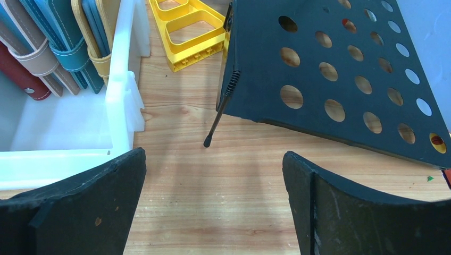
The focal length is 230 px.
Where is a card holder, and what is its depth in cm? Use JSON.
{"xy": [24, 39], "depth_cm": 15.6}
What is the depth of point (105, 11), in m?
0.14
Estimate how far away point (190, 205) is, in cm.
19.1
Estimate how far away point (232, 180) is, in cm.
20.4
